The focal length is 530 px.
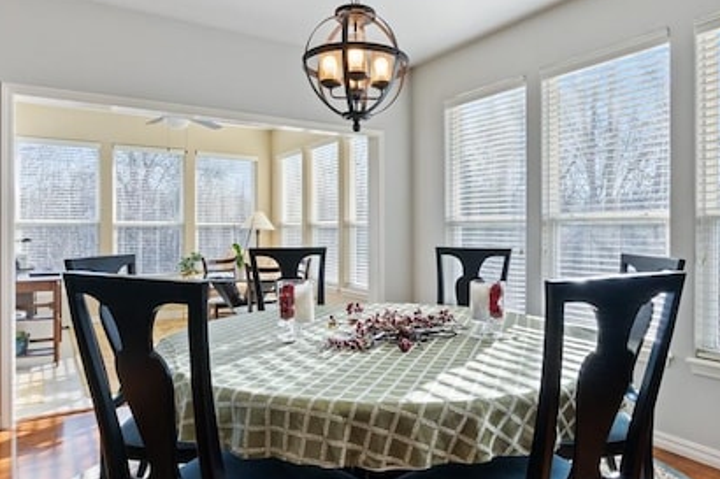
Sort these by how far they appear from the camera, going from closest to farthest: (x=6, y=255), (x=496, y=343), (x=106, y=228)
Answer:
(x=496, y=343), (x=6, y=255), (x=106, y=228)

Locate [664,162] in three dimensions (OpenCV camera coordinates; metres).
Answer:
(1.72, -0.44, 2.85)

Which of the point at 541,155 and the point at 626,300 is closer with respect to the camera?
the point at 626,300

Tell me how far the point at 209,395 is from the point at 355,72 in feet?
4.41

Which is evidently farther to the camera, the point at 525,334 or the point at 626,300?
the point at 525,334

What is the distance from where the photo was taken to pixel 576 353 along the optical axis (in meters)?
1.77

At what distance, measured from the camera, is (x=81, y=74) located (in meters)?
3.55

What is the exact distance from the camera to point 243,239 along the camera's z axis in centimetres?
762

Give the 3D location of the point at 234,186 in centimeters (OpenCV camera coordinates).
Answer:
(-174, -75, 759)

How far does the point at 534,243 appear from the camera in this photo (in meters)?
3.71

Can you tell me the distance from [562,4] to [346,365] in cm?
297

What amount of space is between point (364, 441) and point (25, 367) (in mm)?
4783

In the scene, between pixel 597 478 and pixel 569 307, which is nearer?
pixel 597 478

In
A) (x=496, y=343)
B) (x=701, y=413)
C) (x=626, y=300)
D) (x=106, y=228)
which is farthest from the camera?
(x=106, y=228)

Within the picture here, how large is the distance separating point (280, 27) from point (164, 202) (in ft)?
12.5

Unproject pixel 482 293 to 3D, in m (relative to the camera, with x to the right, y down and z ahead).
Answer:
(0.50, 0.22, 2.11)

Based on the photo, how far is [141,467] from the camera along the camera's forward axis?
76.9 inches

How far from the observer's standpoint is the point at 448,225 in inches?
180

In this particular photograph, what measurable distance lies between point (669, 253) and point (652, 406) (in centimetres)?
175

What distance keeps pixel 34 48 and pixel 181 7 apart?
93cm

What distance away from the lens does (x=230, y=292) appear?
516 centimetres

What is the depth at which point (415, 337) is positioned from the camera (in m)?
1.97

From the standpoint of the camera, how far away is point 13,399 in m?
3.44
